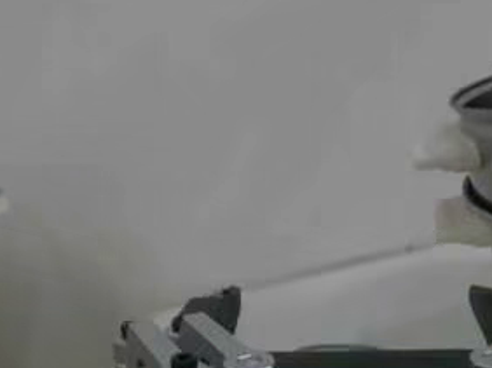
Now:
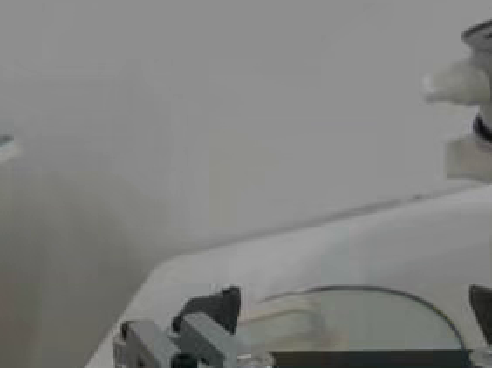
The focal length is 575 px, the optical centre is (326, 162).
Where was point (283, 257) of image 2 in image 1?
[274, 312]
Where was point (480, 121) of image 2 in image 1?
[470, 184]
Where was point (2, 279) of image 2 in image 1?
out of view
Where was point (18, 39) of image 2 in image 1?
[9, 92]
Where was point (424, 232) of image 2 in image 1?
[416, 287]
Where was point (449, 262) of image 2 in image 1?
[441, 319]
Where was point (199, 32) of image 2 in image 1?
[191, 85]
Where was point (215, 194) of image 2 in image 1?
[205, 246]
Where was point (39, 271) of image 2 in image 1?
[25, 325]
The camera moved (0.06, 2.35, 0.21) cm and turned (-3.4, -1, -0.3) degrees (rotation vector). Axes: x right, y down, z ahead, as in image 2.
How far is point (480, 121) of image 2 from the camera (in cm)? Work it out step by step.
Same point in image 1: (470, 184)
Lens distortion: small
Without the rotation = (470, 184) rotated by (3.4, 1, 0.3) degrees = (481, 151)
Disparity in y = 151 − 121 = 30 px
Pixels from centre = 151 − 162 = -11 px
Depth = (focal length × move down − pixels from centre × move ahead) / disparity = (575 × 2.35 − (-11) × 0.21) / 30 = (1351.25 − (-2.31)) / 30 = 1353.56 / 30 = 45.1 cm
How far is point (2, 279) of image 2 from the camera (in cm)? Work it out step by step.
Same point in image 1: out of view, so can't triangulate
Depth ≈ 83.0 cm
